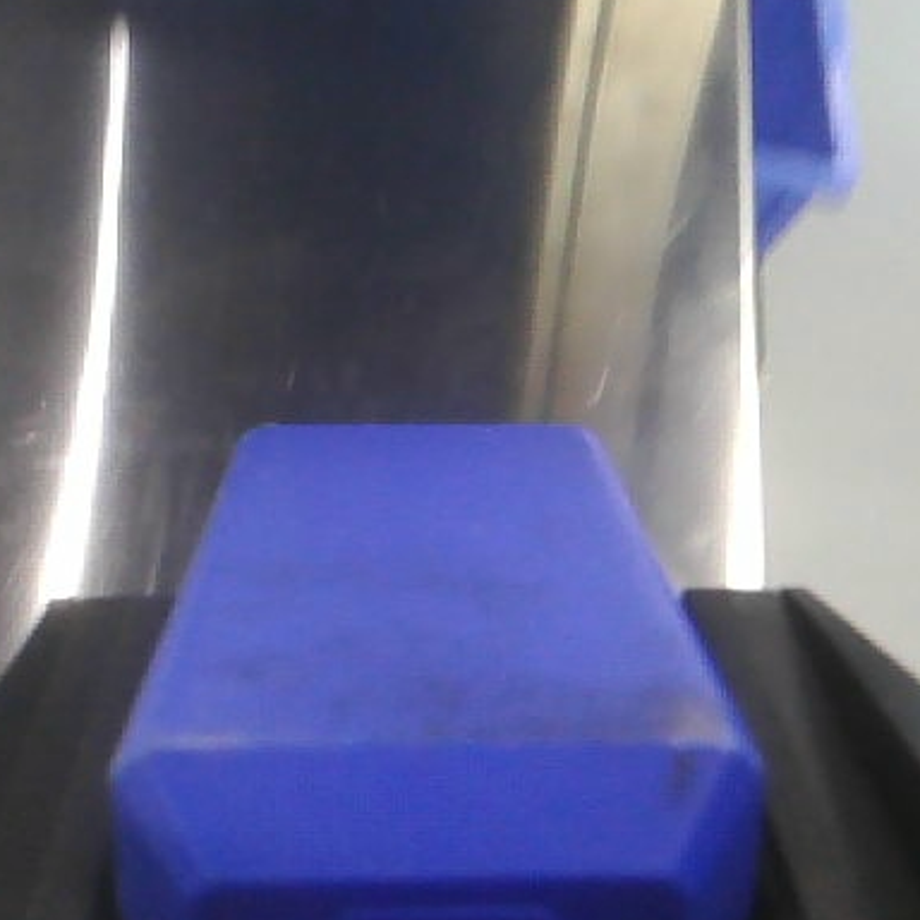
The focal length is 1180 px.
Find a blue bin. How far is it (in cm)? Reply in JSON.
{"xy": [437, 736], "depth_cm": 7.4}
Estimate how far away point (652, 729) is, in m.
0.073
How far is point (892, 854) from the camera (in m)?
0.078
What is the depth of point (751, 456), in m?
0.281
